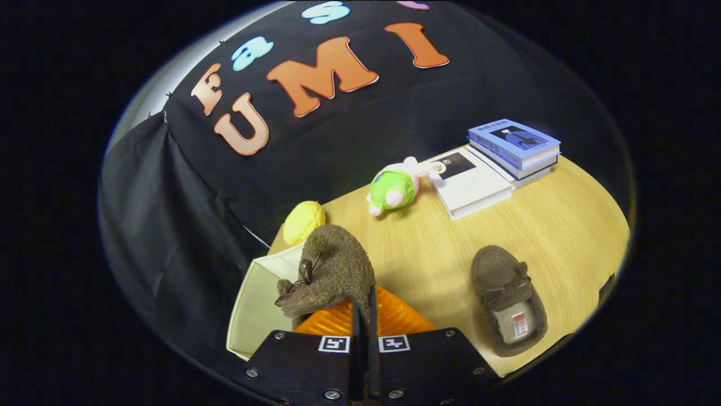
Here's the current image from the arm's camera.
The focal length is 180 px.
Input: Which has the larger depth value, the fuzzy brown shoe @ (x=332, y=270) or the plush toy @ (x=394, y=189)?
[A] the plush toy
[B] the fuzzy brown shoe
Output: A
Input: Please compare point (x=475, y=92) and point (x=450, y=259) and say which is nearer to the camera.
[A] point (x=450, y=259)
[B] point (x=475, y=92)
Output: A
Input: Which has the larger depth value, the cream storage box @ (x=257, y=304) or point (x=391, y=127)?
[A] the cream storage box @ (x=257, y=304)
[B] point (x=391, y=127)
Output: B
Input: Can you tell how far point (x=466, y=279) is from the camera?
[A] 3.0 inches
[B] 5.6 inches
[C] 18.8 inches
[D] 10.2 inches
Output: D
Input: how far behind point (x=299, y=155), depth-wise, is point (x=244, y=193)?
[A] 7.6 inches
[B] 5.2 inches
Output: B
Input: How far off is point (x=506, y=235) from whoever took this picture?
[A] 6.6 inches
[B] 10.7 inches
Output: B
